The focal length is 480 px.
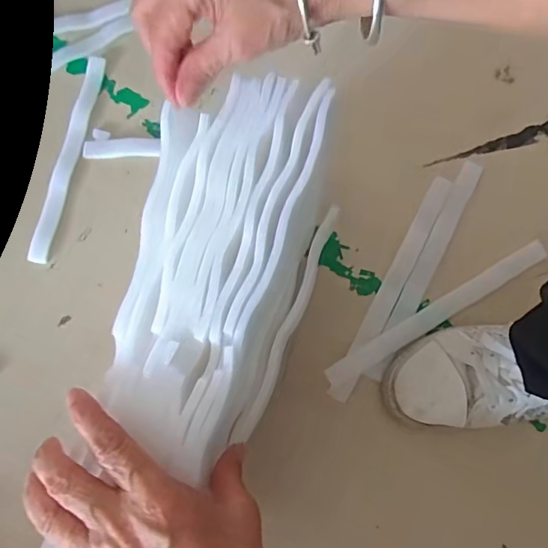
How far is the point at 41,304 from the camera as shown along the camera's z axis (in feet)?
1.62

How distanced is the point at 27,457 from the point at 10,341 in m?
0.11

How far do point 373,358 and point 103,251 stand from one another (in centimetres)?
30.1

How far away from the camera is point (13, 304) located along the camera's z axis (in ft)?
1.61

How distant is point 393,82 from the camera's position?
0.51 metres

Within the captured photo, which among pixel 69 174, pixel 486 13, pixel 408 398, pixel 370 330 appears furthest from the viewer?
pixel 69 174

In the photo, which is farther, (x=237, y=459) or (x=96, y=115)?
(x=96, y=115)

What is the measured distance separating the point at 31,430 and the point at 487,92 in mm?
576

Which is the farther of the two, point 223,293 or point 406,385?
point 406,385

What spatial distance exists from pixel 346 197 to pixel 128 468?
359mm

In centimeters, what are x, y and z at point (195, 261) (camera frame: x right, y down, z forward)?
(-4.5, -0.7, 27.8)

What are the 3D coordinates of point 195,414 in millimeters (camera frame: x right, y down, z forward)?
(-42, 75, 257)

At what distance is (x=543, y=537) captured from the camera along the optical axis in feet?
1.41

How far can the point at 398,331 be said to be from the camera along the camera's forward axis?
46.6 centimetres

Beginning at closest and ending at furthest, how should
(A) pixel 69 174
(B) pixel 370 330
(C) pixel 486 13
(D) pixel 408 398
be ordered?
1. (C) pixel 486 13
2. (D) pixel 408 398
3. (B) pixel 370 330
4. (A) pixel 69 174

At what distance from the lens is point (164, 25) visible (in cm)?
25.1

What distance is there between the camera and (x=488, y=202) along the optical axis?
1.666 ft

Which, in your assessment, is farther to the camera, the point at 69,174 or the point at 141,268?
the point at 69,174

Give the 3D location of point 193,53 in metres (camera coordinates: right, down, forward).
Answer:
(-0.044, -0.122, 0.266)

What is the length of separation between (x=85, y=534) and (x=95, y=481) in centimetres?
2.3

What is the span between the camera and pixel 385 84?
50.6cm

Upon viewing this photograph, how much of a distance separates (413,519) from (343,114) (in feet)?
1.33

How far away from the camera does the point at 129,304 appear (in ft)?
0.91
